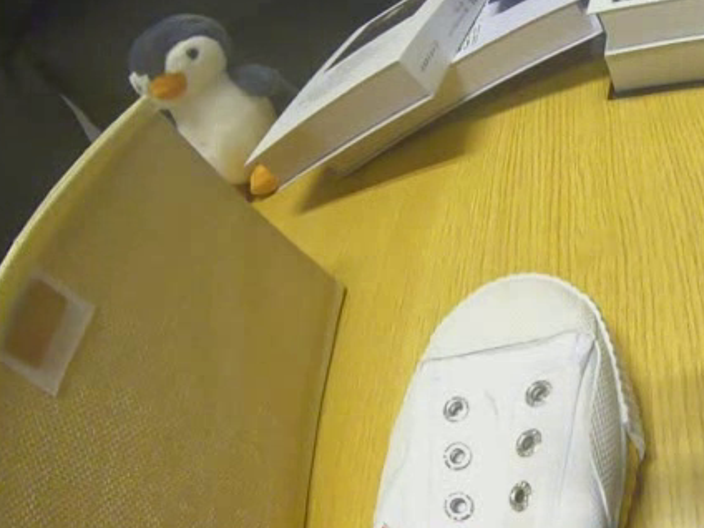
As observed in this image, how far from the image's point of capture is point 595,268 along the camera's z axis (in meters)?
0.235

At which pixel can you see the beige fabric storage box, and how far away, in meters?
[140, 422], 0.195 meters

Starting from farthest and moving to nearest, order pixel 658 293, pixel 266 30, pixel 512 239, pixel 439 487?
pixel 266 30 → pixel 512 239 → pixel 658 293 → pixel 439 487

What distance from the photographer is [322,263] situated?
40.1 cm

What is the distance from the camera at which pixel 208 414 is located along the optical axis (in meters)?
0.225

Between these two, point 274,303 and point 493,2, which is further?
point 493,2

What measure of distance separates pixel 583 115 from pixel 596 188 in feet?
0.274

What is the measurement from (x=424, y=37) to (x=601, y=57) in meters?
0.134

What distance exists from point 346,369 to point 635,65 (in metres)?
0.275

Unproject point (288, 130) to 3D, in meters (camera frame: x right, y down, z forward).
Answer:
(-0.054, -0.112, 0.398)

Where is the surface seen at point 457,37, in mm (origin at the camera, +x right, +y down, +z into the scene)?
(63, -201, 385)

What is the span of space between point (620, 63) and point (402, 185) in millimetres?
179

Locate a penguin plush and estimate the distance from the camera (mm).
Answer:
(198, 82), 482 mm

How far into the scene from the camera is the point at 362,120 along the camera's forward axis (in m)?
0.368

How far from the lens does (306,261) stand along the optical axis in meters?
0.320

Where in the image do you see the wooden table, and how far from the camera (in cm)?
(696,173), 22.9 cm

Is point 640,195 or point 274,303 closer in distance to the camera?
point 640,195

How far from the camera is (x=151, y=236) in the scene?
9.08 inches

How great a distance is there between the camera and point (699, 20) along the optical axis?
24.4 centimetres

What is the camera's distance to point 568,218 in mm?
268
